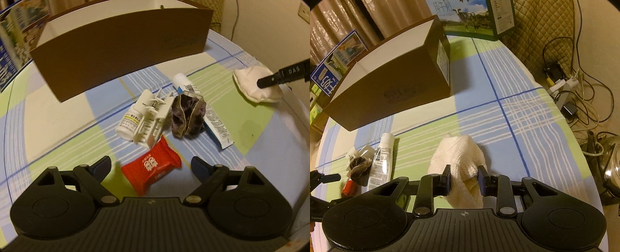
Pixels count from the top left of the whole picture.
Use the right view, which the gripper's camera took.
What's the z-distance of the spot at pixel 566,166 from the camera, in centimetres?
roughly 15.5 centimetres
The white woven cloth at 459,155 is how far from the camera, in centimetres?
roughly 12.8 centimetres
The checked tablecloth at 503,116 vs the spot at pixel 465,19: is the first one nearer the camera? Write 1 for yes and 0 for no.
1
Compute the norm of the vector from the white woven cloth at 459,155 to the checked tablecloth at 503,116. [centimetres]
roughly 12.6 centimetres
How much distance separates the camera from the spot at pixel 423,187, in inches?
roughly 3.1 inches
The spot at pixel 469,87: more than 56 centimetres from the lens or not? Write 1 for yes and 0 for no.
0
